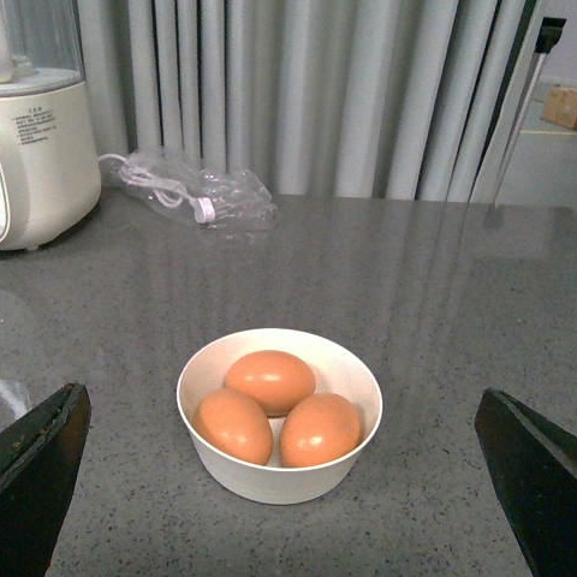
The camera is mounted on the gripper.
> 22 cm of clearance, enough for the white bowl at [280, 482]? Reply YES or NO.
YES
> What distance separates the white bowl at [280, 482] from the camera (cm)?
24.4 cm
